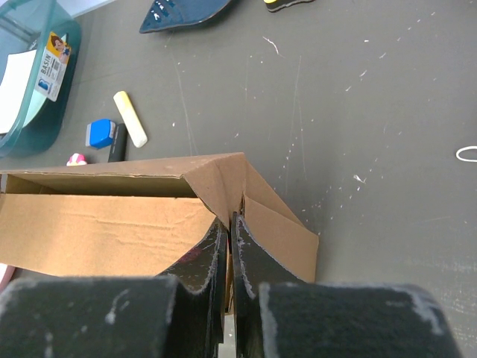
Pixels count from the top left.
Relative to the end effector, the box at pixel (121, 218) falls on the left.
Relative to the jaws, the side-to-side position of the blue eraser is 0.226 m to the left.
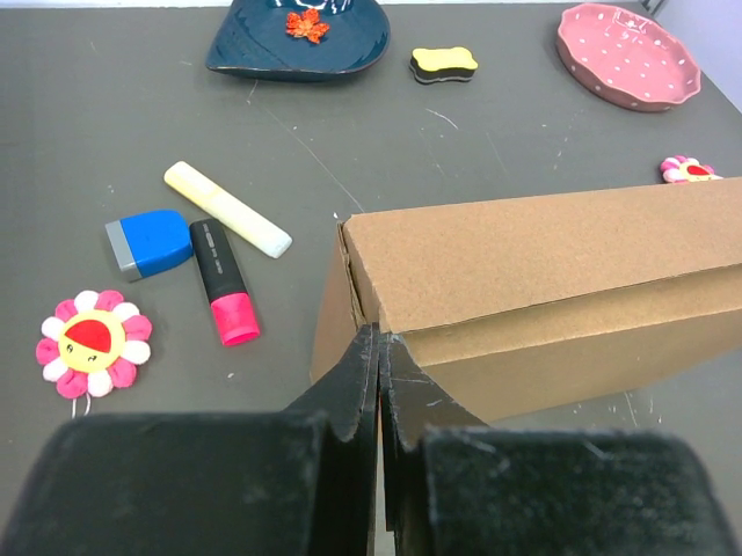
Relative to the end effector, the box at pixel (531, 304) falls on the right.
Relative to the jaws, the side-to-side position of the blue eraser is 0.165 m to the left.
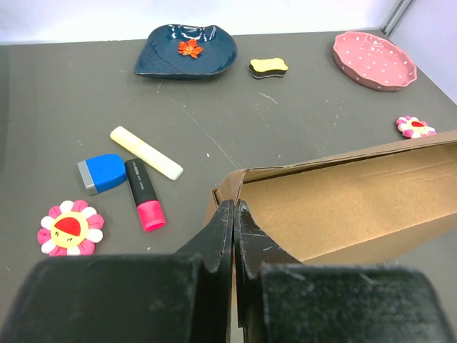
Relative to the end effector, the box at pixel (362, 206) falls on the right.
Relative to the jaws, the side-to-side position of the blue eraser is 0.167 m to the left.
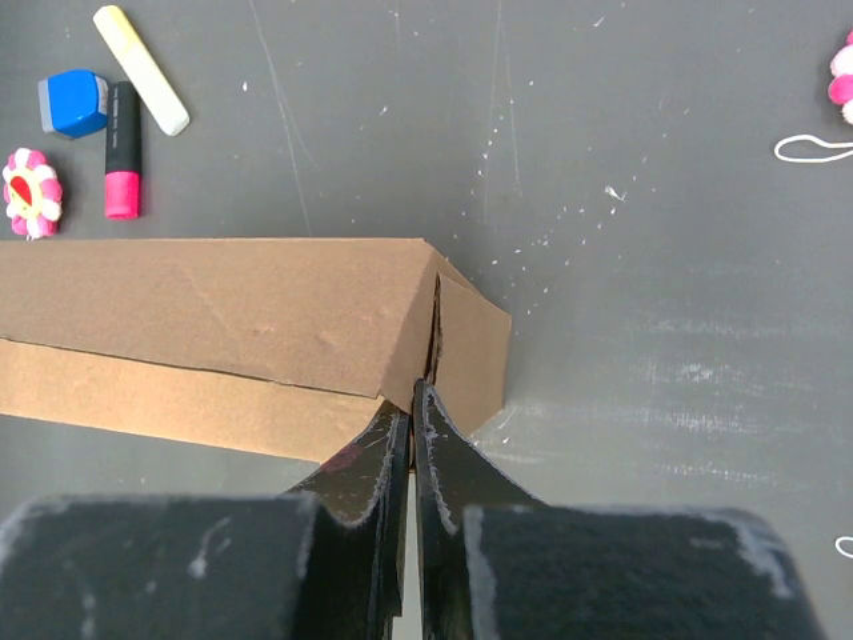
Relative to the end effector, the box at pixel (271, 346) falls on the left.
Relative to the jaws, the side-to-side position of the flower toy at pixel (31, 186) is 0.307 m to the left.
